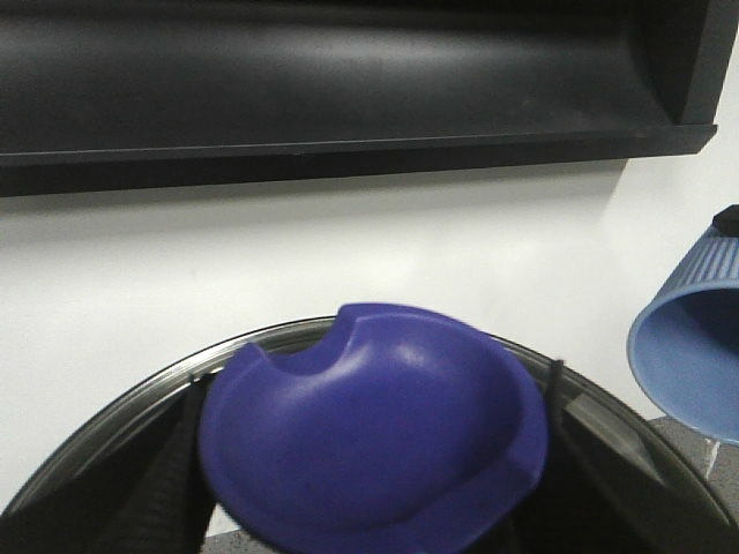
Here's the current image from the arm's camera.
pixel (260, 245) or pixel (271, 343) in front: pixel (271, 343)
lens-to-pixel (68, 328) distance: 37.7 cm
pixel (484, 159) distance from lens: 38.2 cm
